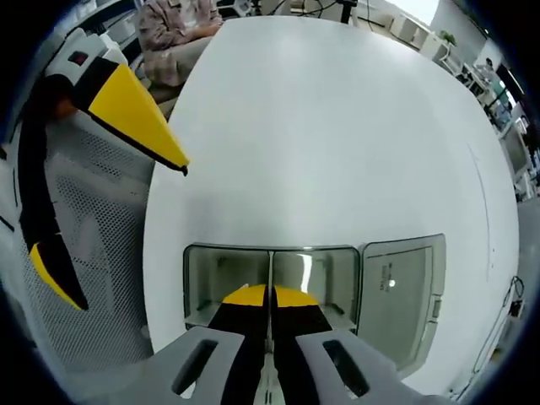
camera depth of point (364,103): 18.9 cm
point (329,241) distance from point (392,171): 11.1 cm
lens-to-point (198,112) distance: 19.0 cm
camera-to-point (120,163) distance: 14.4 cm
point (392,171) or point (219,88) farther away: point (219,88)
